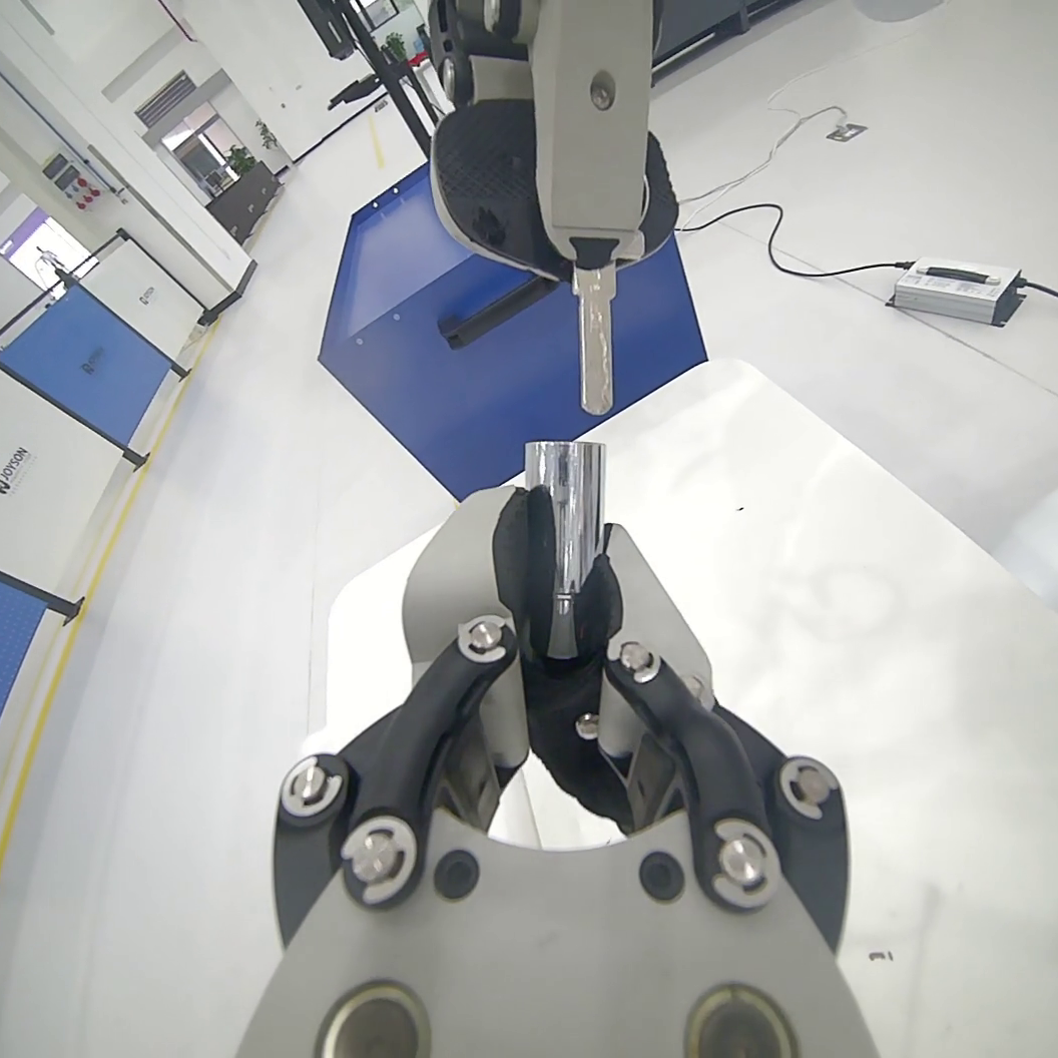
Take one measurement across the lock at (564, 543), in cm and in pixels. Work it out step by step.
Real span: about 4.9 cm
Opposite edges: (564, 442), (564, 658)
Apparent span = 658 - 442 = 216 px
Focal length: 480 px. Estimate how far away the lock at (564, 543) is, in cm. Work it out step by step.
Depth = focal length * real span / apparent span = 480 * 4.9 / 216 = 10.9 cm
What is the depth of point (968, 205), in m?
1.38
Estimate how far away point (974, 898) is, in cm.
23.8
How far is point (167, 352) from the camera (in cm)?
440.7
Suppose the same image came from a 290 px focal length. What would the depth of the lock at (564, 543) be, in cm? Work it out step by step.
Depth = focal length * real span / apparent span = 290 * 4.9 / 216 = 6.6 cm
